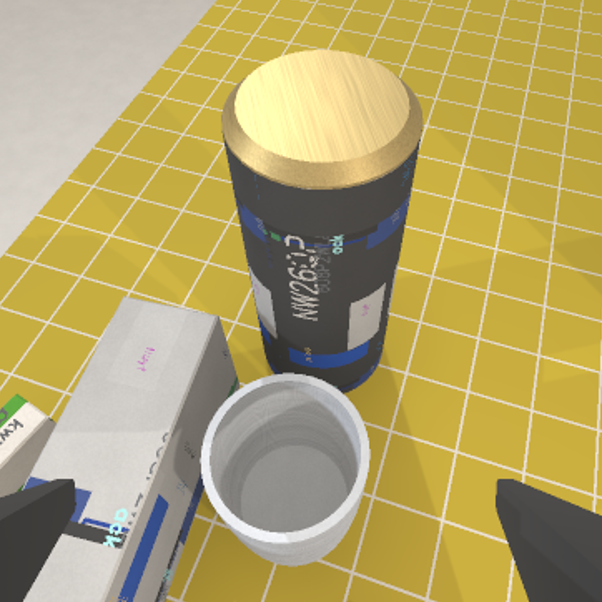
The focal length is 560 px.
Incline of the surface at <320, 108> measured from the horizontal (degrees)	0°
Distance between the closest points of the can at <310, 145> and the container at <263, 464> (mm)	16 mm
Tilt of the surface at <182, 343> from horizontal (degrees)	0°
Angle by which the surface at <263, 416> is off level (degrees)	89°
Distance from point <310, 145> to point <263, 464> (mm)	137 mm
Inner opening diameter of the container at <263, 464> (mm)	45 mm
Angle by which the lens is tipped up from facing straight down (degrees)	32°
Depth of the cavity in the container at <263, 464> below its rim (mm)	57 mm
